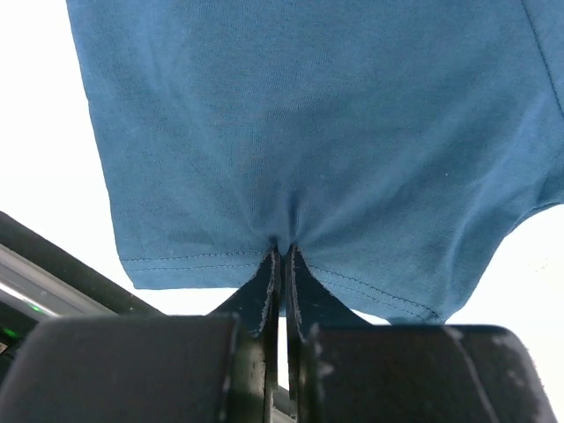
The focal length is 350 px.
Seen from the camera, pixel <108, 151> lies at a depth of 13.3 cm.
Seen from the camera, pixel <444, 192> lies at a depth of 13.3 cm.
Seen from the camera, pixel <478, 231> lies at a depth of 14.3 cm.
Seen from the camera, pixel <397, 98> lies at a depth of 12.0 cm.
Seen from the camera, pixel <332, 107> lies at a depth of 12.2 cm.
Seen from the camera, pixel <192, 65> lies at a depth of 11.4 cm.
